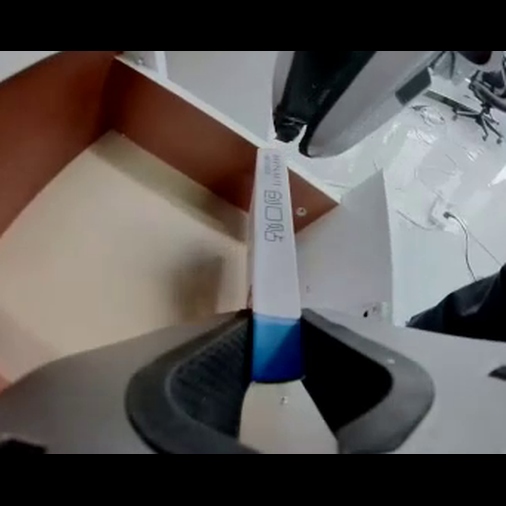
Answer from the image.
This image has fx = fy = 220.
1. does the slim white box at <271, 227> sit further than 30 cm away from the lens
No.
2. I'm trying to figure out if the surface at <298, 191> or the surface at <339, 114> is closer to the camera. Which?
In the comparison between the surface at <298, 191> and the surface at <339, 114>, the closer to the camera is the surface at <339, 114>.
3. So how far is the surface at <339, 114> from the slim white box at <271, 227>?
Straight-line distance, the surface at <339, 114> to the slim white box at <271, 227>: 6.8 cm.
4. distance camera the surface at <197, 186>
The camera depth at the surface at <197, 186> is 24.0 cm.
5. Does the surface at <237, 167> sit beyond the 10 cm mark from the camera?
Yes.
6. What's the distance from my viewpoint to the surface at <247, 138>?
Relative to the camera, the surface at <247, 138> sits at a depth of 18.1 cm.
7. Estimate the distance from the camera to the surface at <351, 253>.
Relative to the camera, the surface at <351, 253> sits at a depth of 18.7 cm.
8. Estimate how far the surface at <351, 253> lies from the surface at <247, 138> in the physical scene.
The segment joining the surface at <247, 138> and the surface at <351, 253> has a length of 14.0 cm.
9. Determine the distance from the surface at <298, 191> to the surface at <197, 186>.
In the real scene, the surface at <298, 191> and the surface at <197, 186> are separated by 11.3 cm, point to point.
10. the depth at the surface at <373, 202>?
The surface at <373, 202> appears at a camera distance of 18.0 cm.
